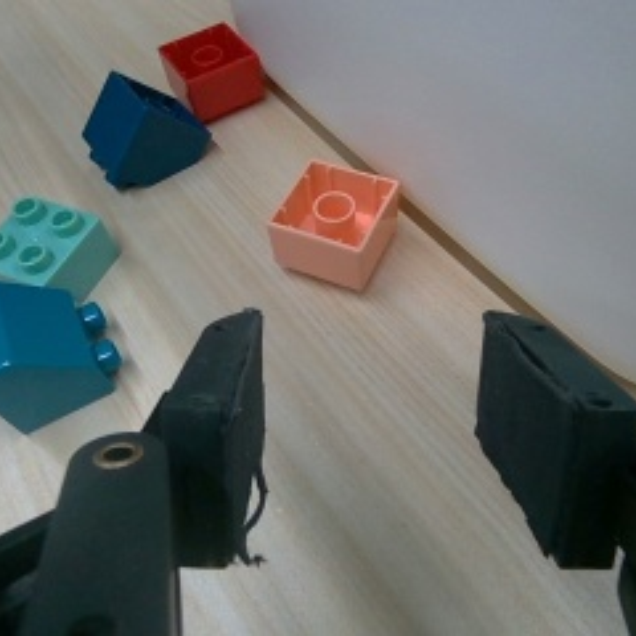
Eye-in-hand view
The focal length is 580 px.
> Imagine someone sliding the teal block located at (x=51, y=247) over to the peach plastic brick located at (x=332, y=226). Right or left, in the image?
right
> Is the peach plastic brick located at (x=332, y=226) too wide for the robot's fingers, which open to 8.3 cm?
No
